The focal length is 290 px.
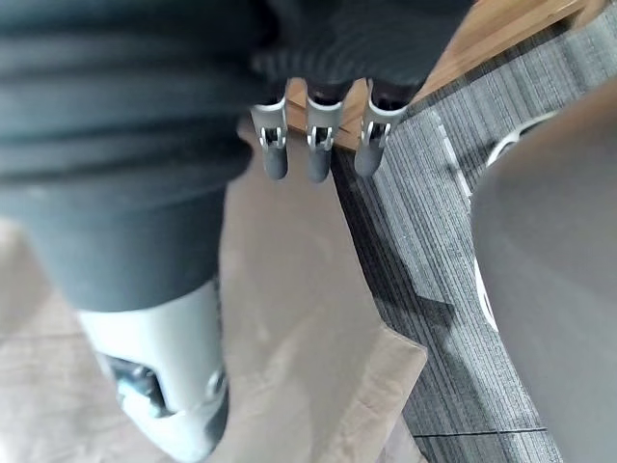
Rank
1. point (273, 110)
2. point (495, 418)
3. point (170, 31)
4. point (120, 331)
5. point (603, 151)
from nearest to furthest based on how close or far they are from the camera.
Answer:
point (170, 31) < point (120, 331) < point (603, 151) < point (273, 110) < point (495, 418)

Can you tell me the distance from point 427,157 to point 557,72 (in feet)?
0.862

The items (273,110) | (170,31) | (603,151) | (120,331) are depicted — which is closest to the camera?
(170,31)

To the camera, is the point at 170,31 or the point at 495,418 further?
the point at 495,418

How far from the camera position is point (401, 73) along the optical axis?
0.071m

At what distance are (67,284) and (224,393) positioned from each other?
0.165 feet

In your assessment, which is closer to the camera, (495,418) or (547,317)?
(547,317)

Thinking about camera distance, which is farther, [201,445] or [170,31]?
[201,445]

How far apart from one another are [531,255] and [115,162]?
0.413 feet

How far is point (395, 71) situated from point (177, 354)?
85mm

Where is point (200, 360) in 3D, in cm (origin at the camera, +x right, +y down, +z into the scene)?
(-2.5, 3.0, 7.3)

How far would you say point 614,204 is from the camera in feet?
0.272

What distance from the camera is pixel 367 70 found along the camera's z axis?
2.63 inches

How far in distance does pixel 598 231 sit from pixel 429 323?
26.98 inches

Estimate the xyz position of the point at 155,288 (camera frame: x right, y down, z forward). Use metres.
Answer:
(-0.030, 0.010, 0.061)

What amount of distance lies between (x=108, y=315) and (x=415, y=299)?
738 millimetres

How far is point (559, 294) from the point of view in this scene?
3.72 inches

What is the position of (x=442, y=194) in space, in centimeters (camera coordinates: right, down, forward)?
(32.6, -11.1, 66.7)

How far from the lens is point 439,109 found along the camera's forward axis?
0.654 meters

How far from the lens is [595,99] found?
0.327 ft

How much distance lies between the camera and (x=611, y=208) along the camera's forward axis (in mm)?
84

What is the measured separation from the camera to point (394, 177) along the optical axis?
721 mm

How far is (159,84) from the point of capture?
0.145ft
